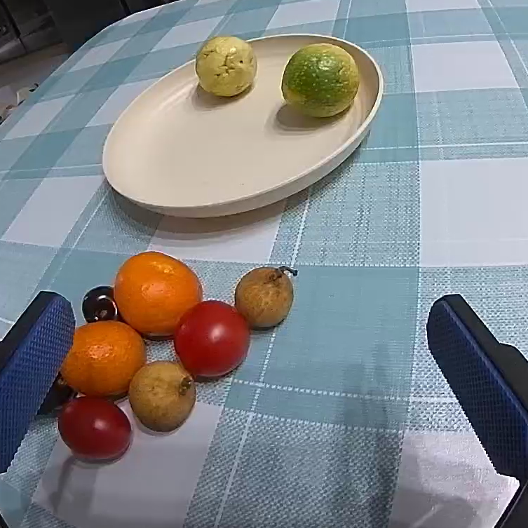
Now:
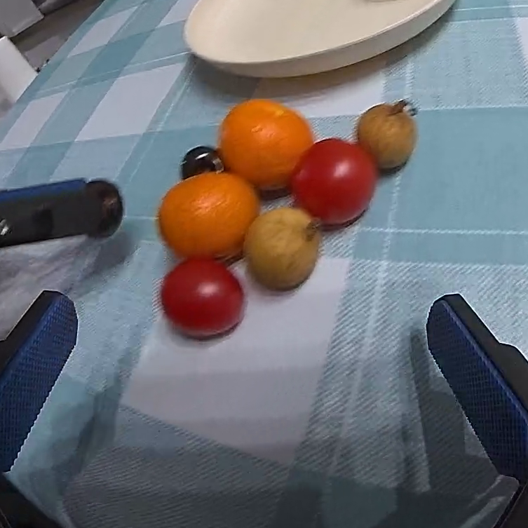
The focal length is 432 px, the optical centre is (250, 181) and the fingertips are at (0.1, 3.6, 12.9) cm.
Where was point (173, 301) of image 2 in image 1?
[70, 431]
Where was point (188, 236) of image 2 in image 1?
[83, 379]
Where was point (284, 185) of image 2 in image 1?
[169, 334]
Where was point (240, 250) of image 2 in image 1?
[127, 392]
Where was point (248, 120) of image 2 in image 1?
[140, 277]
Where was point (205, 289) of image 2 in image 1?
[97, 424]
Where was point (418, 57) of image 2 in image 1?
[315, 203]
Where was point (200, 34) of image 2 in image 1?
[116, 158]
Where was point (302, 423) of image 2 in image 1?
out of view
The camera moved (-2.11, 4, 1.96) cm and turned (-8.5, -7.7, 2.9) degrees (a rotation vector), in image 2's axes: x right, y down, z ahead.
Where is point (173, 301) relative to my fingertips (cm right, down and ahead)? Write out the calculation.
In image 1: (70, 431)
Lens distortion: too large to triangulate
Estimated depth ~ 14.3 cm
Right of the camera ~ -2.7 cm
Down from the camera ~ 4.1 cm
From the fingertips = (right, down, depth) - fingertips = (-2.7, 4.1, 14.3) - (0.1, 3.6, 12.9) = (-2.8, 0.5, 1.4) cm
If I closed now, would that point be between the fingertips? maybe
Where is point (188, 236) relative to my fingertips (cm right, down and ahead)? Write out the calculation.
In image 1: (83, 379)
Lens distortion: too large to triangulate
Estimated depth ~ 15.3 cm
Right of the camera = (x - centre x) * depth / focal length = (188 - 250) * 15.3 / 432 = -2.2 cm
Down from the camera = (y - centre y) * depth / focal length = (236 - 181) * 15.3 / 432 = 1.9 cm
From the fingertips = (right, down, depth) - fingertips = (-2.2, 1.9, 15.3) - (0.1, 3.6, 12.9) = (-2.3, -1.7, 2.4) cm
If I closed now, would that point be between the fingertips? no
